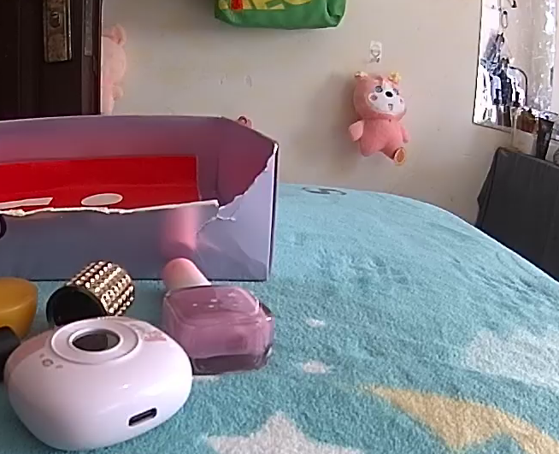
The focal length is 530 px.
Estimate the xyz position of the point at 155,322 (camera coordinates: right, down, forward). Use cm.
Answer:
(-4.9, 3.7, 20.0)

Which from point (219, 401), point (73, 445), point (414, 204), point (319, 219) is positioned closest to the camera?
point (73, 445)

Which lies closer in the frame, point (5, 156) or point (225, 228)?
point (225, 228)

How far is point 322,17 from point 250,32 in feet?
0.66

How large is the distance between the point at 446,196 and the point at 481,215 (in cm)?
12.7

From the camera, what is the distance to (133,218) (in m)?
0.22

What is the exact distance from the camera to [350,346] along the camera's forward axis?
0.646 feet

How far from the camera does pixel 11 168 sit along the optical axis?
0.40 m

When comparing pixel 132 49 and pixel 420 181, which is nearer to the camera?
pixel 132 49

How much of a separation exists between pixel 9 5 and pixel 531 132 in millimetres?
1386

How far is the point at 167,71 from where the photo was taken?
1.30 m

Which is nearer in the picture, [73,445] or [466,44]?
[73,445]

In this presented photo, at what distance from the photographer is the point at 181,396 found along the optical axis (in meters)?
0.13

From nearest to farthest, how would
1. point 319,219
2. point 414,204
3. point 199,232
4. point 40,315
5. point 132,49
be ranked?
point 40,315 → point 199,232 → point 319,219 → point 414,204 → point 132,49

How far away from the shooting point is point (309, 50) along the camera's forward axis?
1.35 m

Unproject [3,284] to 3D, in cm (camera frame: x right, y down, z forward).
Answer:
(-10.7, 1.9, 18.4)

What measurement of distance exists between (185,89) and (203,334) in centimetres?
124.1

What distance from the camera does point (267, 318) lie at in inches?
6.79

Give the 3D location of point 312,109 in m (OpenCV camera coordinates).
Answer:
(0.096, -0.318, 1.389)

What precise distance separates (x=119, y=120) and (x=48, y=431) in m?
0.34

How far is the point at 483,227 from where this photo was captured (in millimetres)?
1513

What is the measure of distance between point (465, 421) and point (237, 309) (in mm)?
85

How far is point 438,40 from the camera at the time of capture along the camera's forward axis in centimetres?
140.7
